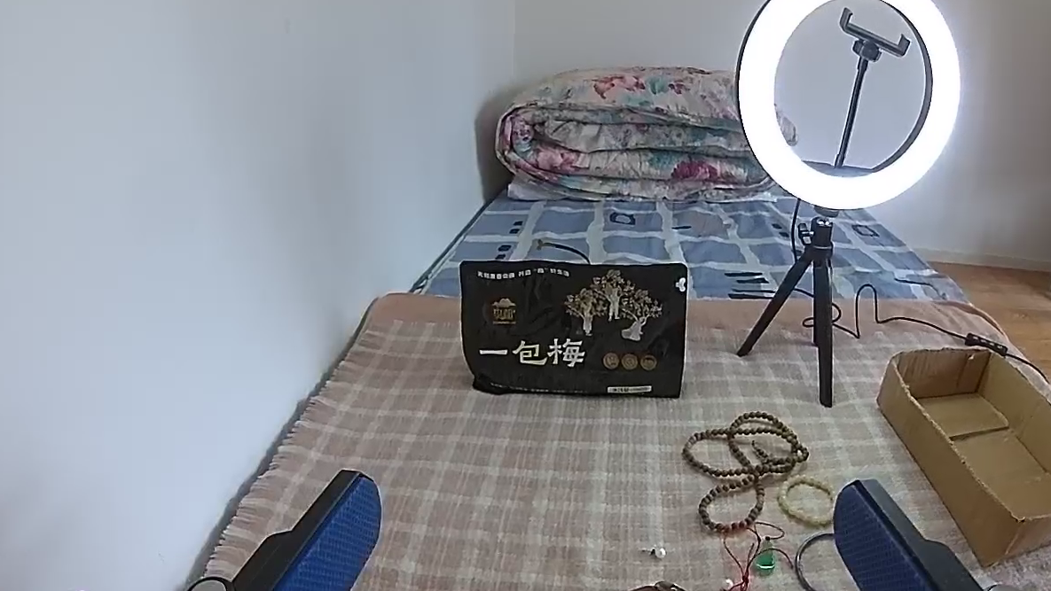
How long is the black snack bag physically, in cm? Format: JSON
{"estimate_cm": 23.3}
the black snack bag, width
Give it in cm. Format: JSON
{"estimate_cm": 14.1}
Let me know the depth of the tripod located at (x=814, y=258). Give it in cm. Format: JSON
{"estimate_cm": 56.6}
